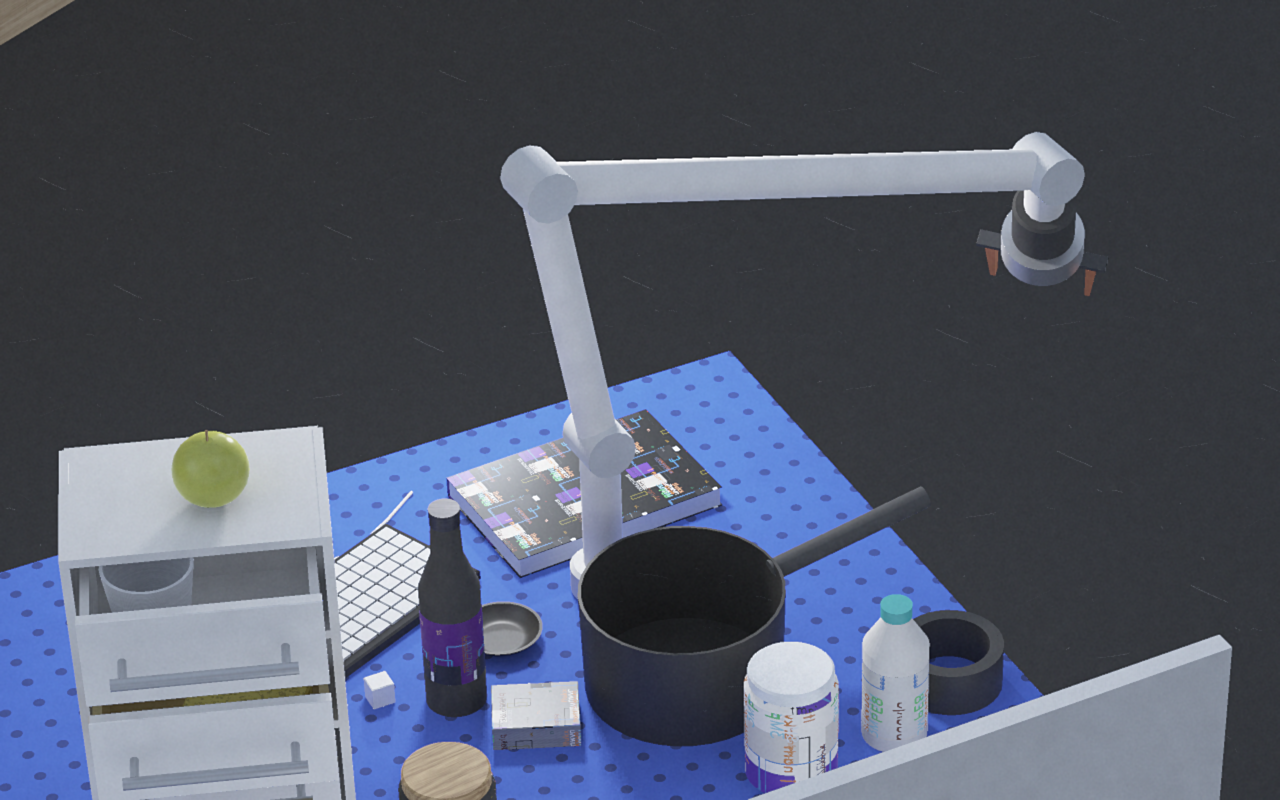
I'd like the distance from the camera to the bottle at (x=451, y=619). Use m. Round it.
3.7
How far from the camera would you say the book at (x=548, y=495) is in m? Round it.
4.0
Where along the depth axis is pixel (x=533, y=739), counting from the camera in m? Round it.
3.7
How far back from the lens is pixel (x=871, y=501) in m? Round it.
5.2
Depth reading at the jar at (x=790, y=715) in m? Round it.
3.5
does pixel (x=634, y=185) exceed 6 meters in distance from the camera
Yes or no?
No.
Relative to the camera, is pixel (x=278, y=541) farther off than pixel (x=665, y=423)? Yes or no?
No.
